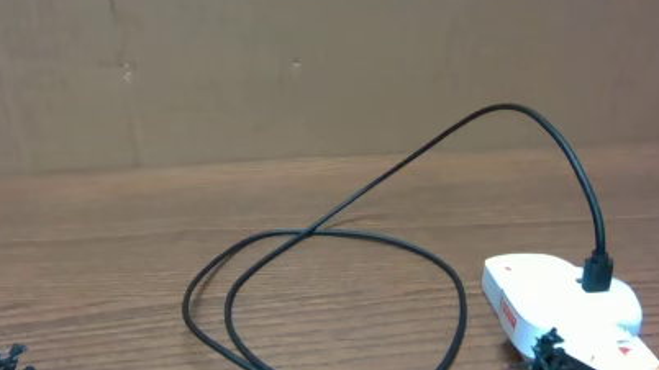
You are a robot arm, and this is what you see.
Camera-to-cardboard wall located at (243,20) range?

approximately 56.7 centimeters

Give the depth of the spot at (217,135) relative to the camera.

approximately 61.9 centimeters

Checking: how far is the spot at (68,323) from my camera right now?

approximately 37.5 centimeters

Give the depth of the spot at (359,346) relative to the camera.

approximately 35.8 centimeters

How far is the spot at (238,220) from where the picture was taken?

approximately 50.7 centimeters

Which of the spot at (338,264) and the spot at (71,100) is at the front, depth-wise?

the spot at (338,264)

